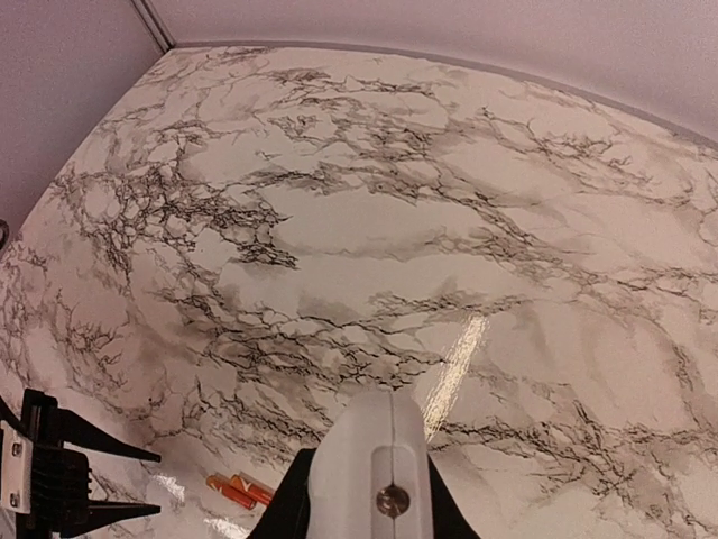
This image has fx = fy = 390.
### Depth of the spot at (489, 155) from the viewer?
35.3 cm

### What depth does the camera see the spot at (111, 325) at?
36.0 cm

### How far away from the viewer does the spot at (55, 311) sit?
39.2 cm

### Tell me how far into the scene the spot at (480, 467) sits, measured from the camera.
23.5 cm

